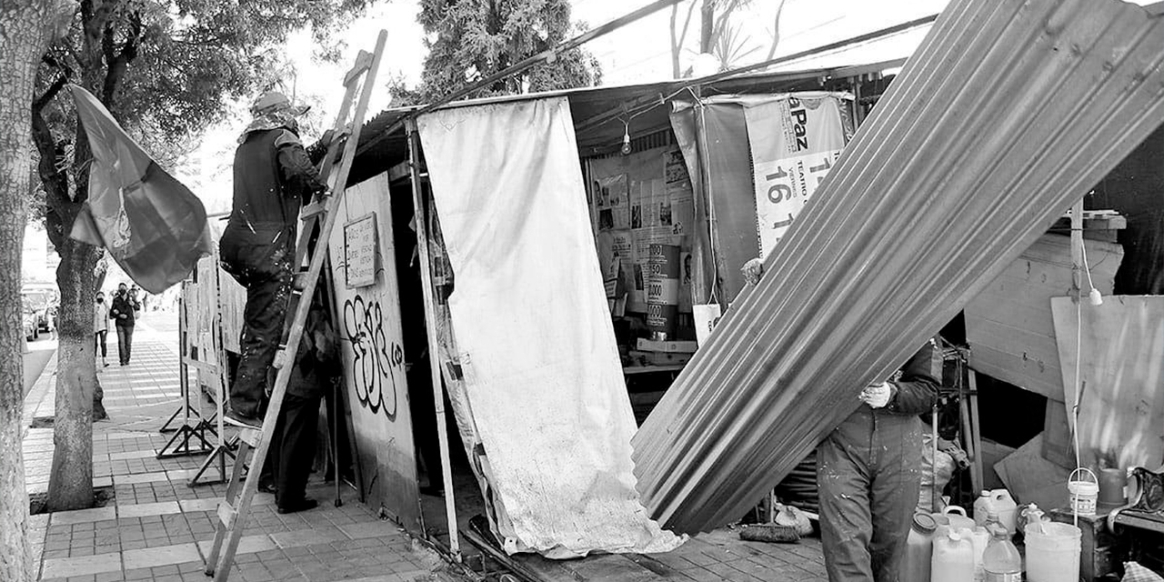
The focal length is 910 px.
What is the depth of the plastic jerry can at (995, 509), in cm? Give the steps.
Endpoints: (1008, 491), (1008, 532)
Physical span ~ 23.9 cm
Span in pixels = 532 - 491 = 41 px
Depth = focal length * physical span / span in pixels = 910 * 23.9 / 41 = 530.5 cm
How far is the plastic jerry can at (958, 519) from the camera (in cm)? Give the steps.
Endpoints: (949, 506), (970, 530)
Physical span ~ 17.1 cm
Span in pixels = sqrt((970 - 949)**2 + (530 - 506)**2) = 32 px
Depth = focal length * physical span / span in pixels = 910 * 17.1 / 32 = 486.3 cm
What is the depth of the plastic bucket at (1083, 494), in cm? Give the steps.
Endpoints: (1083, 467), (1083, 516)
Physical span ~ 24.8 cm
Span in pixels = 516 - 467 = 49 px
Depth = focal length * physical span / span in pixels = 910 * 24.8 / 49 = 460.6 cm
